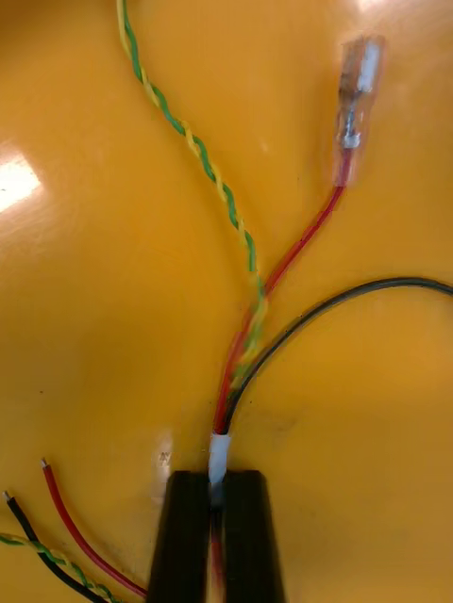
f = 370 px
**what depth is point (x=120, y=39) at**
2.6 inches, roughly.

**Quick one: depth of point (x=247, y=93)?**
The camera is 2.8 inches from point (x=247, y=93).

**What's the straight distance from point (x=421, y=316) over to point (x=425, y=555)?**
My estimate is 3.0 inches.

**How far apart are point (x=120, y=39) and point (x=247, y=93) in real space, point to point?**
Looks like 1.0 inches.

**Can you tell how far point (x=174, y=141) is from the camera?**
I'd estimate 2.9 inches.

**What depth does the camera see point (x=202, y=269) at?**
Estimated at 3.2 inches.

